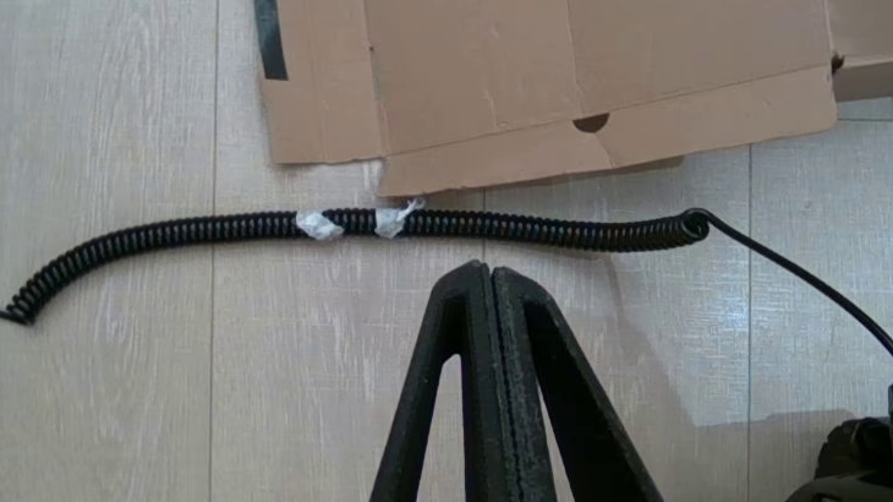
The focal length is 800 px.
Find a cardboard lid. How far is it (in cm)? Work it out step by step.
Position in the image: (547, 26)
Opposite edges: (259, 34), (828, 34)
Apparent size = 828 - 259 = 569 px
Physical size ≈ 39.4 cm
Distance from the camera = focal length × physical size / apparent size = 800 × 39.4 / 569 = 55.4 cm
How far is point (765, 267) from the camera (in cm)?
60.9
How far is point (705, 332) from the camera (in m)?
0.609
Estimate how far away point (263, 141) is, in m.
0.608
